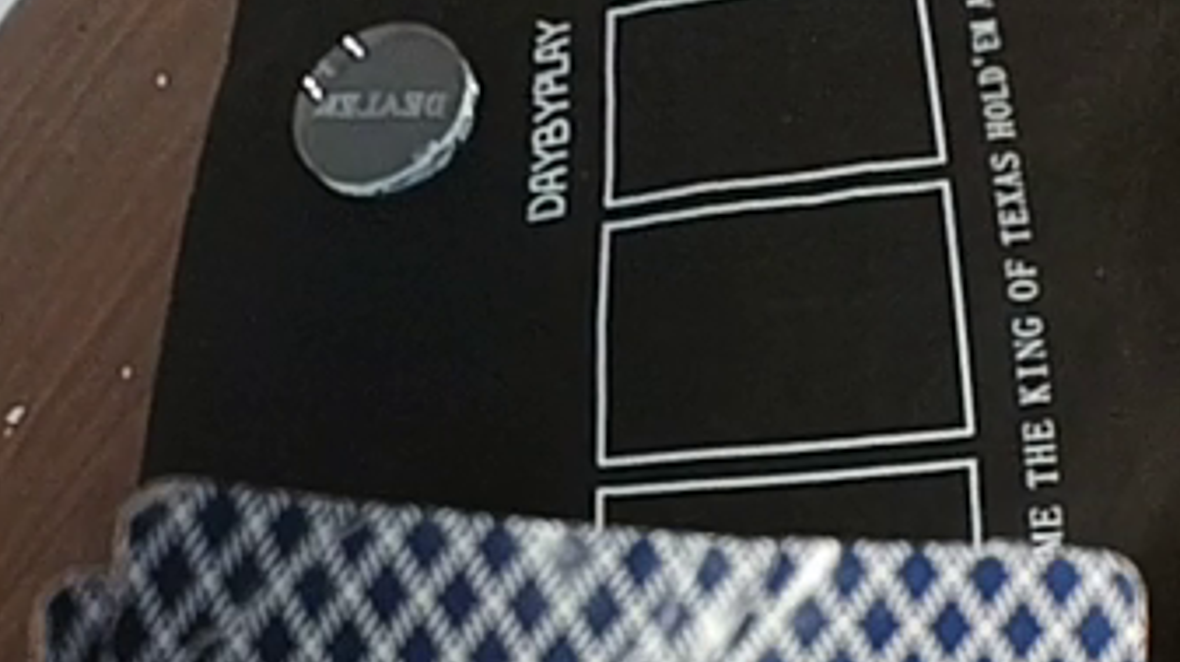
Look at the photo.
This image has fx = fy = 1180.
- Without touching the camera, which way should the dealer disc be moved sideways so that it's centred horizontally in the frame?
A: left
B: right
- B
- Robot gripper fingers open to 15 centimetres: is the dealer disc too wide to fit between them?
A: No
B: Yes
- A
